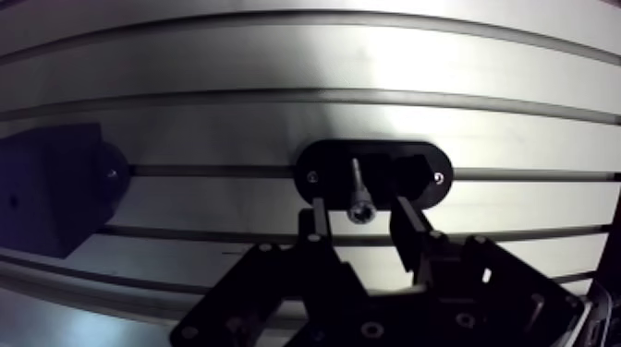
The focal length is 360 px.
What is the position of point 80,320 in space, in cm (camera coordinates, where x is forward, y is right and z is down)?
(27.8, -21.0, 14.0)

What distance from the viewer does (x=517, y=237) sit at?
9.55 inches

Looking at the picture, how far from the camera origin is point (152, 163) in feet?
0.773

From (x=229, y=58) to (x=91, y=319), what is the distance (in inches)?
10.53

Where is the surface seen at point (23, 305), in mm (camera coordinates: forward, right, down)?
(282, -298, 140)

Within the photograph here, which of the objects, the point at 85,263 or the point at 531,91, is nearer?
the point at 531,91

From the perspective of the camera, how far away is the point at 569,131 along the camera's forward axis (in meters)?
0.210

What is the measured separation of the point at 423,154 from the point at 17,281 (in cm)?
41.1

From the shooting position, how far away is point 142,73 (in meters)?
0.216

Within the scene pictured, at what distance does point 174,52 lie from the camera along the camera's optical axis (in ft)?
0.694

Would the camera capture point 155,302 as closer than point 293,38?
No

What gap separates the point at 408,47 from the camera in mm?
203

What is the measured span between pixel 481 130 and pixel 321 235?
0.150 metres

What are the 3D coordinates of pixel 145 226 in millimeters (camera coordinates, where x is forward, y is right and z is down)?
(252, -116, 38)

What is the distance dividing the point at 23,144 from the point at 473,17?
298 mm

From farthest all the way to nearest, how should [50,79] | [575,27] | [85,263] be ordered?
[85,263]
[50,79]
[575,27]

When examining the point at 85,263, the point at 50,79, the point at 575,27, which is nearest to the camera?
the point at 575,27

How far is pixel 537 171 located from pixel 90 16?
0.353 m

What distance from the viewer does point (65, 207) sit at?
0.188m

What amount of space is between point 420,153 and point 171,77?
0.168m

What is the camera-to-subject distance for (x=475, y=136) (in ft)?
0.712

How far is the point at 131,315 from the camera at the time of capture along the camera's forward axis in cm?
27.2

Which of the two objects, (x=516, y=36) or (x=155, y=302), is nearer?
(x=516, y=36)
